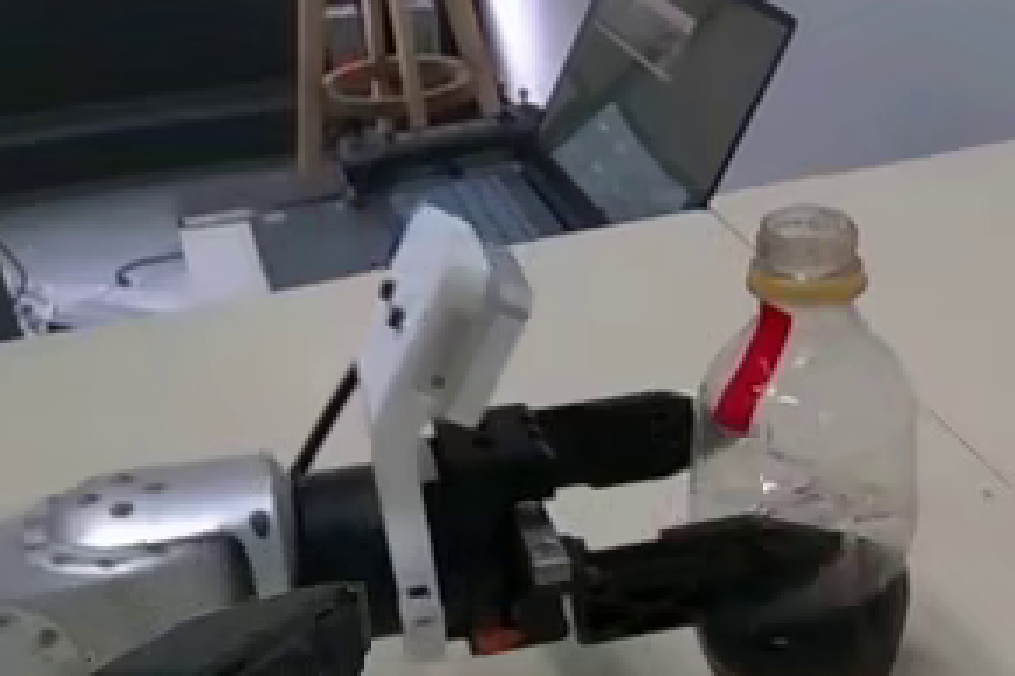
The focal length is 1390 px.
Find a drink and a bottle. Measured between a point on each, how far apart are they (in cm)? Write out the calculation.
Drink: at (803, 653), depth ≈ 41.2 cm
Bottle: at (803, 404), depth ≈ 39.0 cm
Gap in the image plane ≈ 7.3 cm
Depth gap = 41.2 − 39.0 = 2.2 cm
Distance = √(gap in the image plane² + depth gap²) = √(7.3² + 2.2²) = 7.6 cm
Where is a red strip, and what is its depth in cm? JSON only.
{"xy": [771, 327], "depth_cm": 39.1}
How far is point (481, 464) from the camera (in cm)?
34.9
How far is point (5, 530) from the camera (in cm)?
33.5
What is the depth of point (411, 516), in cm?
33.4
